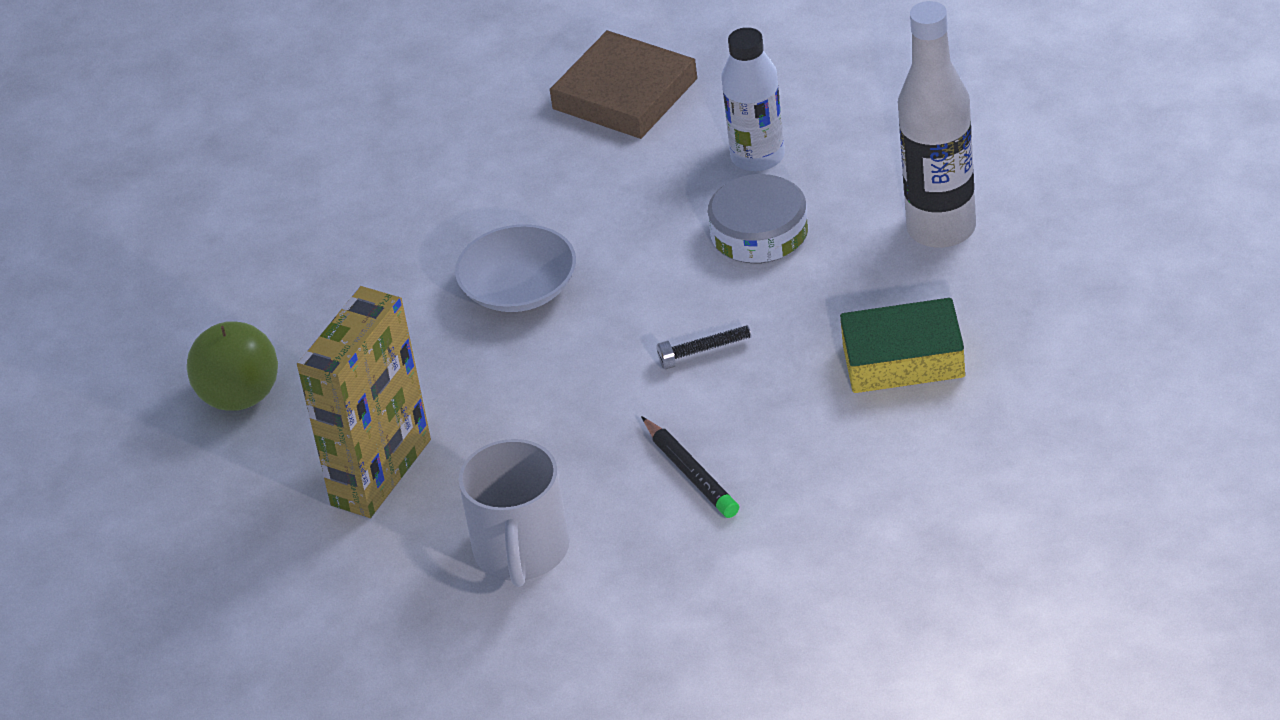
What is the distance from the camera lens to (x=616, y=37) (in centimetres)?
318.9

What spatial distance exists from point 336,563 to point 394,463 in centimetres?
10.0

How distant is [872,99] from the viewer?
3125 mm

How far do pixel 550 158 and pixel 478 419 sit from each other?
1.090 feet

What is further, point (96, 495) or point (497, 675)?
point (96, 495)

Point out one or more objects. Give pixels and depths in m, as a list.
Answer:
- bowl (516,267): 3.005 m
- marker (692,469): 2.791 m

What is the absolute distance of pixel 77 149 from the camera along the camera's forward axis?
3.194 meters

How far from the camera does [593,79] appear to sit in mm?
3148

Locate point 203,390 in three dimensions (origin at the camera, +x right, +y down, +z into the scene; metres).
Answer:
(-0.362, 0.025, 2.882)

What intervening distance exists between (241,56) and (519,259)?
0.424m

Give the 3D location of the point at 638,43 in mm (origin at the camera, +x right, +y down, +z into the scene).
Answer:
(-1, -289, 3179)

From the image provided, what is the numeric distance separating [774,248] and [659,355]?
0.152 meters

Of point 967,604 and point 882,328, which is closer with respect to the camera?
point 967,604

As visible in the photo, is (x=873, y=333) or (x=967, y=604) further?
(x=873, y=333)

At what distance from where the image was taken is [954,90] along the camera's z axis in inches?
113.13

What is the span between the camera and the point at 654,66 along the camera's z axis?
3.152 metres

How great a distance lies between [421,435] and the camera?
284.9 centimetres

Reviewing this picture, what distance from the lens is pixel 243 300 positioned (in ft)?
9.901
